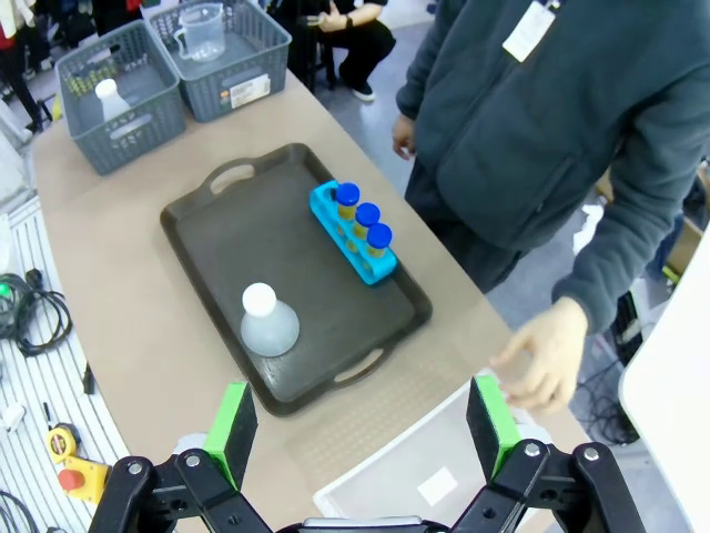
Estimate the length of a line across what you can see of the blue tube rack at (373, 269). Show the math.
Real size ≈ 17.5 cm
Edge pixels: (317, 187), (386, 277)
Size in the image = √((386 − 317)² + (277 − 187)²) = 113 px
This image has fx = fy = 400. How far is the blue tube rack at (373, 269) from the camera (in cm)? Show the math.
Depth = focal length × real size / size in the image = 400 × 17.5 / 113 = 61.9 cm
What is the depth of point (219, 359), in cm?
55.6
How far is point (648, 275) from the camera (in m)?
1.82
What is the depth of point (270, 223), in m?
0.65
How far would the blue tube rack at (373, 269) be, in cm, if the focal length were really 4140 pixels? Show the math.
Depth = focal length × real size / size in the image = 4140 × 17.5 / 113 = 641.2 cm
